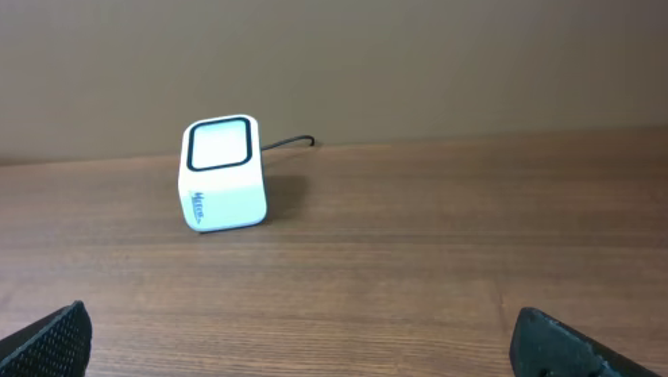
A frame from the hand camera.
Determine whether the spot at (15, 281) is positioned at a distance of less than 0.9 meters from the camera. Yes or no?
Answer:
Yes
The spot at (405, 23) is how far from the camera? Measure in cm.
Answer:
Around 53.6 centimeters
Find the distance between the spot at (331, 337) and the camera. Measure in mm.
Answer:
Around 330 millimeters
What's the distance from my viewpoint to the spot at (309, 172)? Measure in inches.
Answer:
Around 22.3 inches
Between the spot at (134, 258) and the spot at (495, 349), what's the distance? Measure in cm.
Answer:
Around 34.0 centimeters
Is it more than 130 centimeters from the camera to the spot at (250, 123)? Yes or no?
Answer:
No
